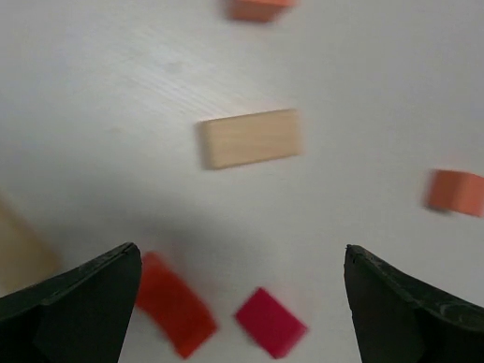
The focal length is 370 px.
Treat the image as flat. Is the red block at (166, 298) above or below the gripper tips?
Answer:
below
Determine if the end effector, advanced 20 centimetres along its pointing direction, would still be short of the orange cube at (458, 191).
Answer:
no
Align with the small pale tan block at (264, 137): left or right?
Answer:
right
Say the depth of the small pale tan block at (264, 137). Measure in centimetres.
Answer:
23.2 centimetres
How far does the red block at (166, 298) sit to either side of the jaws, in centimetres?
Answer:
4.8 centimetres to the left
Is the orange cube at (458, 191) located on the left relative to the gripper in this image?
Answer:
no
